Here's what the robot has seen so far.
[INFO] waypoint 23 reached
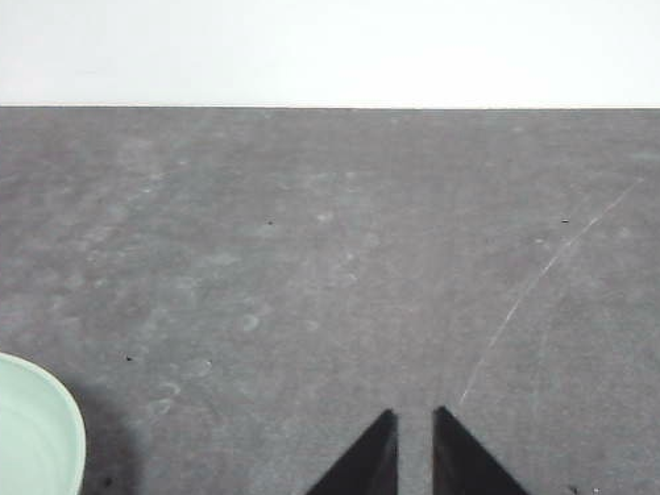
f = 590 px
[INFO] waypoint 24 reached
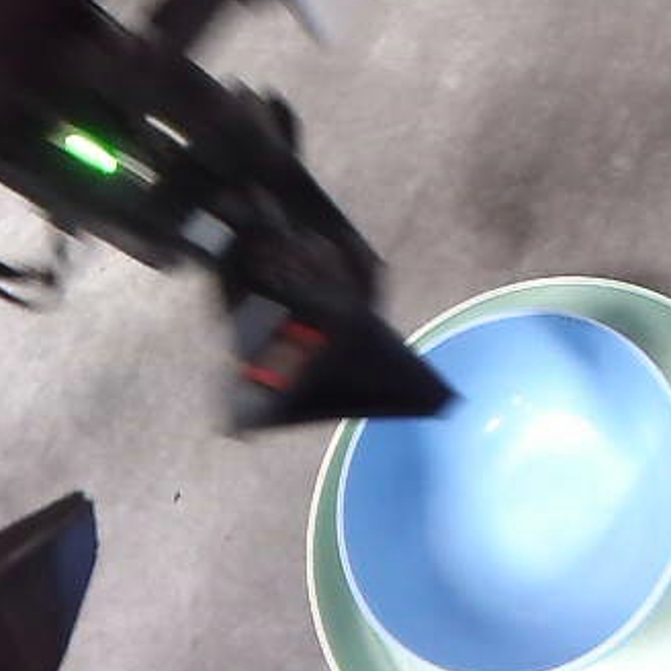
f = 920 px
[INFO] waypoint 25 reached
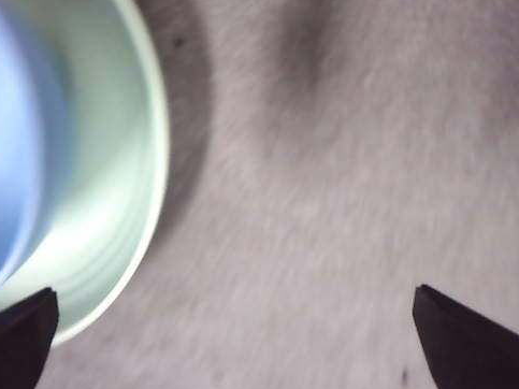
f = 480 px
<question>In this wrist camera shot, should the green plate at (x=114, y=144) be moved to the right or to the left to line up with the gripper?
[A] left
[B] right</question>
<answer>B</answer>
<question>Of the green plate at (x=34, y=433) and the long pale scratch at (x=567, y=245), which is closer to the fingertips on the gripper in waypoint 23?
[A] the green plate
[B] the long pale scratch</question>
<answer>A</answer>
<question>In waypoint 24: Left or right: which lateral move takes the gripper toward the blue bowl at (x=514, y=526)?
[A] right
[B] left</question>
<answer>A</answer>
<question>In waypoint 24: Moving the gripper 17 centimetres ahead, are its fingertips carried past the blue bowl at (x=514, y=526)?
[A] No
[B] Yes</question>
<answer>A</answer>
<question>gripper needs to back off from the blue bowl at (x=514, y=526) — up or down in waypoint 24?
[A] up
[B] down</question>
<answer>A</answer>
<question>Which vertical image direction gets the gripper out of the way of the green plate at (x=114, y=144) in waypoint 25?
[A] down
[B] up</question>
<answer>A</answer>
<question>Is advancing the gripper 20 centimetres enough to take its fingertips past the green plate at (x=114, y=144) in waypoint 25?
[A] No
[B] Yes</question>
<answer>B</answer>
